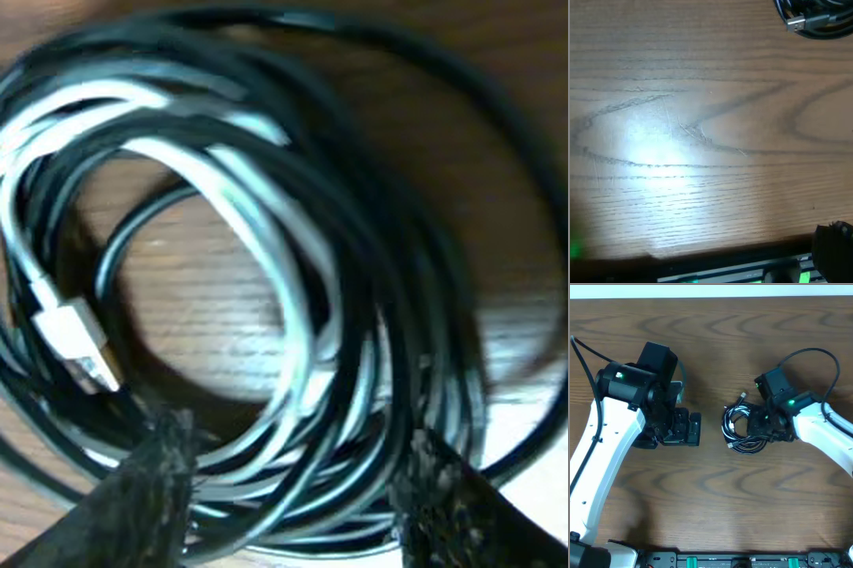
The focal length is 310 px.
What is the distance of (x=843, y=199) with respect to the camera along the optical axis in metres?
0.380

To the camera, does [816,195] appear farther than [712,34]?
Yes

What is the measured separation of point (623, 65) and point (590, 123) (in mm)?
60

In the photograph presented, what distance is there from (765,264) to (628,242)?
0.162 meters

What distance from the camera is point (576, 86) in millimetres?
238

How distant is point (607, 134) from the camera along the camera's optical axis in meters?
0.265

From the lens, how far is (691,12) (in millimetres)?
237

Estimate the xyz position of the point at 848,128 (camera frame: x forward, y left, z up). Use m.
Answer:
(0.332, -0.140, 0.014)

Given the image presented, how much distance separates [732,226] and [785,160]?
9.7 centimetres

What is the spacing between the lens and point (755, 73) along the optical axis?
0.276 metres

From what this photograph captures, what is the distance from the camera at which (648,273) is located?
0.343 metres

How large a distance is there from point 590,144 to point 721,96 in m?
0.126

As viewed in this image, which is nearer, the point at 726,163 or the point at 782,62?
the point at 782,62

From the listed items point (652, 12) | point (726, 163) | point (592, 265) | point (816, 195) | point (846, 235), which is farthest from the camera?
point (816, 195)

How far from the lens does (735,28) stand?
0.252 meters

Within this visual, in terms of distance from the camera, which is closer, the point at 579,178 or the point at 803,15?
the point at 803,15

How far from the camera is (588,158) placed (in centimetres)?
27.1

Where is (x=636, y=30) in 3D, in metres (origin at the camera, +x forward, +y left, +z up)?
(0.232, 0.059, 0.087)

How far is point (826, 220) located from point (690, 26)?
28.6cm

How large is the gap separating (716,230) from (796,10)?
239 mm

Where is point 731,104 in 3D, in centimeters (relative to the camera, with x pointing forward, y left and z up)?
(28.3, -1.7, 3.4)

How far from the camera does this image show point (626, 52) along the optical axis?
0.777ft

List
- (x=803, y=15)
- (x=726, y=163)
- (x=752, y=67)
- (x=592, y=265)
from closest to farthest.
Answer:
(x=803, y=15), (x=752, y=67), (x=726, y=163), (x=592, y=265)
